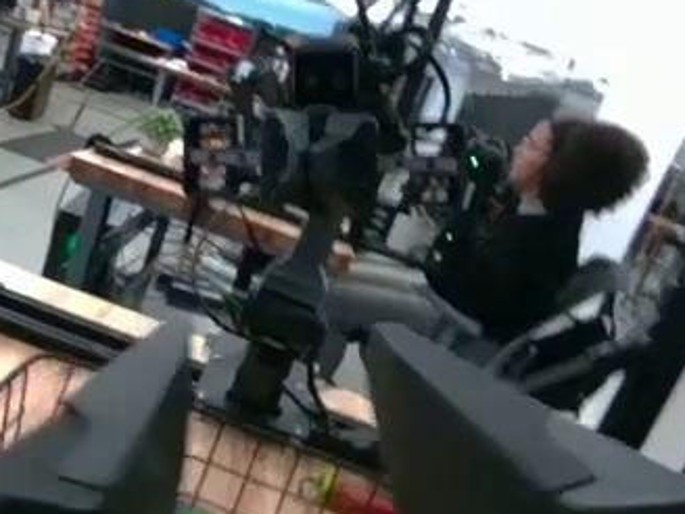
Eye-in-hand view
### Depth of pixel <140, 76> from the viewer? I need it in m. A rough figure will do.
5.4 metres

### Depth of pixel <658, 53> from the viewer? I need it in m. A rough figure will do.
4.7 metres

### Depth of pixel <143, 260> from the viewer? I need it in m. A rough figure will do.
2.6 metres

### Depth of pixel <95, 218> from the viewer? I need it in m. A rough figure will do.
1.9 metres

